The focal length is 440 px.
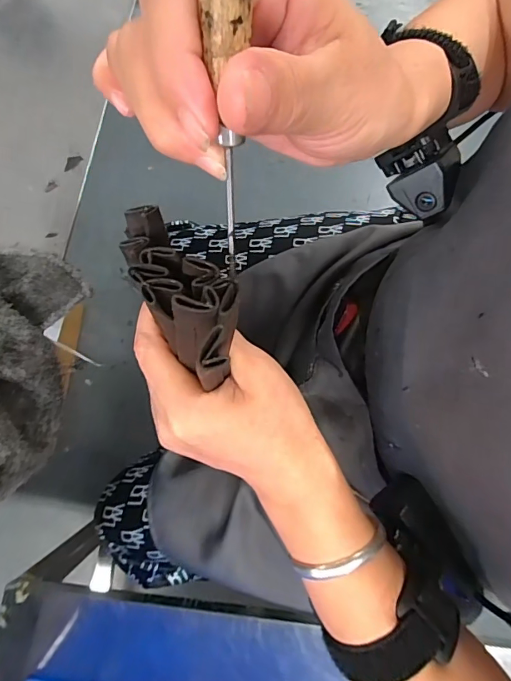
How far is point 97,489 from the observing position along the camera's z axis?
1.162m

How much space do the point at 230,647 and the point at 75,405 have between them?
696 mm

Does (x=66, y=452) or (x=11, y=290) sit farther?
(x=66, y=452)

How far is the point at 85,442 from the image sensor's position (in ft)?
3.795

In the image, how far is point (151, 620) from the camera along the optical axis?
2.000 feet

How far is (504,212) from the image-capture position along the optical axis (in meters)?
0.183

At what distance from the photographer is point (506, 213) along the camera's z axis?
0.182 meters

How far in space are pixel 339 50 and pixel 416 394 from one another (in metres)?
0.179

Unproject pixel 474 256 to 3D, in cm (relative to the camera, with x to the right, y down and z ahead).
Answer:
(10.2, -4.1, 20.2)

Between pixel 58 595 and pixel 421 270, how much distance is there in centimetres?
63.2

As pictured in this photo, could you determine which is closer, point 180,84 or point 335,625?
point 180,84

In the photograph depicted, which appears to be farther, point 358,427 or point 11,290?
point 358,427

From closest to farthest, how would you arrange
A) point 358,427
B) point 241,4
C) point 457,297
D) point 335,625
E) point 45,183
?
point 241,4, point 457,297, point 45,183, point 335,625, point 358,427

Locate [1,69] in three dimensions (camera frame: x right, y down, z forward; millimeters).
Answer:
(-166, -177, 256)

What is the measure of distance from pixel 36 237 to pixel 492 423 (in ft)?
0.800

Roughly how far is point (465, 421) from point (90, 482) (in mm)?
1116

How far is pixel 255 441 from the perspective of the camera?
23.0 centimetres

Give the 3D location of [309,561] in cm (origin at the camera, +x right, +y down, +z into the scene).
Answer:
(2.8, 11.2, 25.9)

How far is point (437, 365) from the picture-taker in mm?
227

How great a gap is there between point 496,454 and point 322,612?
147 millimetres

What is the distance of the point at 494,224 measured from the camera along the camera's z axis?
189 millimetres

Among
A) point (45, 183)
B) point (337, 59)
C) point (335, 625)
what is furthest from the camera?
point (335, 625)

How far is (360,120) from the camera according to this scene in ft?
0.437
